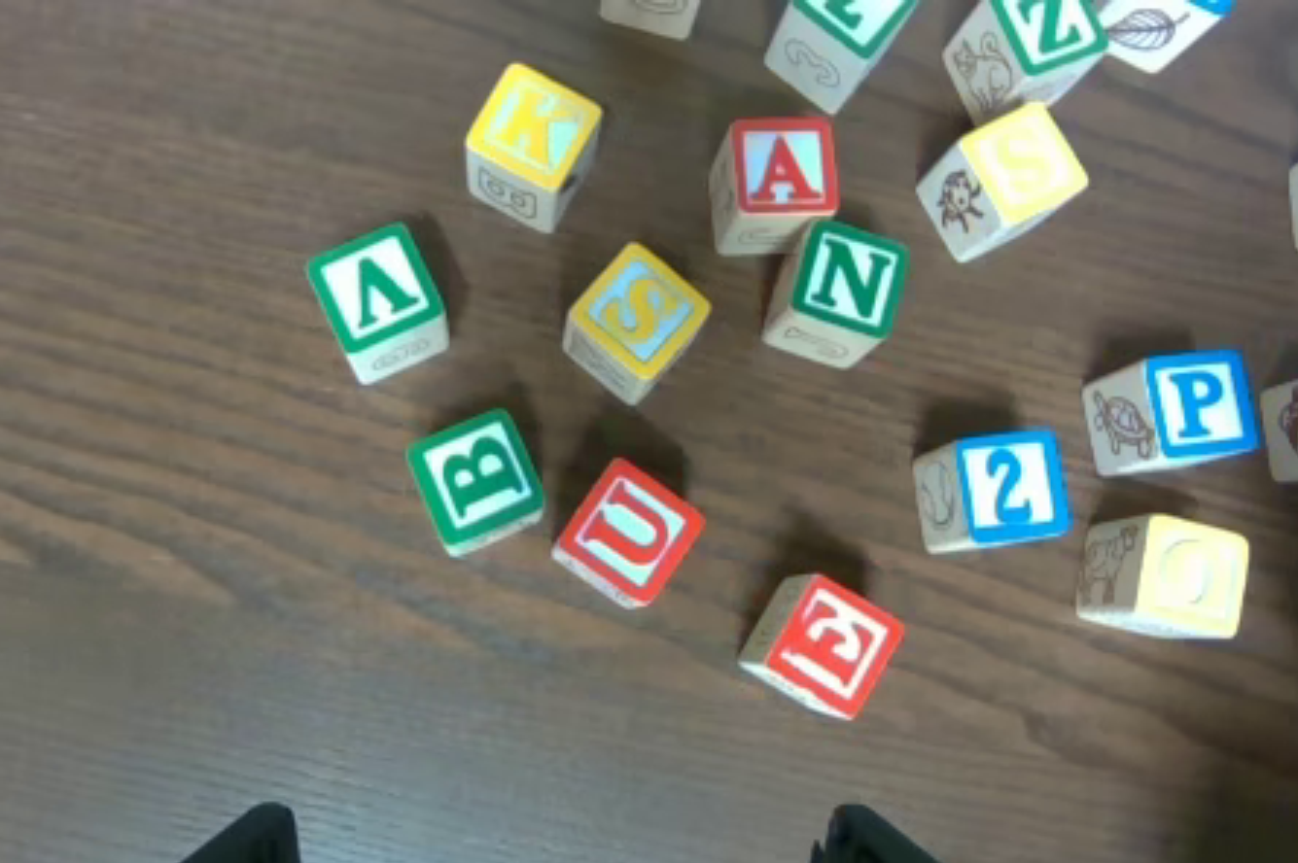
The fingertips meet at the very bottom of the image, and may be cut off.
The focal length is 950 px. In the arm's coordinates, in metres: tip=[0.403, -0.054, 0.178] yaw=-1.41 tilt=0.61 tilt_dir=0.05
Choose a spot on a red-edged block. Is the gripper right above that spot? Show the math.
Red-edged block: pixel (637, 526)
Spot straight below the gripper: (497, 732)
Gap right in the picture ≈ 0.036 m
Gap up in the picture ≈ 0.056 m
Picture right, in the arm's axes = (cos(yaw), sin(yaw)) = (cos(-1.41), sin(-1.41)) = (0.160, -0.987)
Picture up, in the arm's axes = (-sin(yaw), cos(yaw)) = (0.987, 0.160)
Move = gap right · picture right + gap up · picture up = 0.036 · (0.160, -0.987) + 0.056 · (0.987, 0.160) = (0.061, -0.027) m
Goal = tip + move = (0.403, -0.054) + (0.061, -0.027) = (0.464, -0.081) m
Distance to move = √(0.061² + (-0.027)²) = 0.067 m
Lined up (within 0.02 m)? 0.067 ≥ 0.02, so no
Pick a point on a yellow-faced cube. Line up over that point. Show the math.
Yellow-faced cube: pixel (637, 319)
Spot straight below the gripper: (497, 732)
Gap right in the picture ≈ 0.036 m
Gap up in the picture ≈ 0.114 m
Picture right, in the arm's axes = (cos(yaw), sin(yaw)) = (cos(-1.41), sin(-1.41)) = (0.160, -0.987)
Picture up, in the arm's axes = (-sin(yaw), cos(yaw)) = (0.987, 0.160)
Move = gap right · picture right + gap up · picture up = 0.036 · (0.160, -0.987) + 0.114 · (0.987, 0.160) = (0.118, -0.017) m
Goal = tip + move = (0.403, -0.054) + (0.118, -0.017) = (0.521, -0.071) m
Distance to move = √(0.118² + (-0.017)²) = 0.119 m
Lined up to begin with (within 0.02 m)? 0.119 ≥ 0.02, so no
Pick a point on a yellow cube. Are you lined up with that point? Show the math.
Yellow cube: pixel (1162, 567)
Spot straight below the gripper: (497, 732)
Gap right in the picture ≈ 0.184 m
Gap up in the picture ≈ 0.047 m
Picture right, in the arm's axes = (cos(yaw), sin(yaw)) = (cos(-1.41), sin(-1.41)) = (0.160, -0.987)
Picture up, in the arm's axes = (-sin(yaw), cos(yaw)) = (0.987, 0.160)
Move = gap right · picture right + gap up · picture up = 0.184 · (0.160, -0.987) + 0.047 · (0.987, 0.160) = (0.076, -0.174) m
Goal = tip + move = (0.403, -0.054) + (0.076, -0.174) = (0.479, -0.228) m
Distance to move = √(0.076² + (-0.174)²) = 0.190 m
Lined up (within 0.02 m)? 0.190 ≥ 0.02, so no
